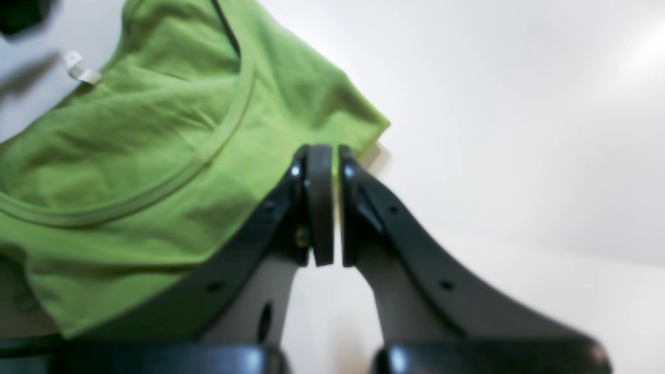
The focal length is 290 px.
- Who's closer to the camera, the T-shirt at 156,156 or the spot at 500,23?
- the T-shirt at 156,156
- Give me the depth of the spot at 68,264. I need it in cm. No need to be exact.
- about 13 centimetres
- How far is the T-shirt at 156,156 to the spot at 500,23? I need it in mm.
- about 264 millimetres
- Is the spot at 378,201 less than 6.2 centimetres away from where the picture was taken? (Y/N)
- N
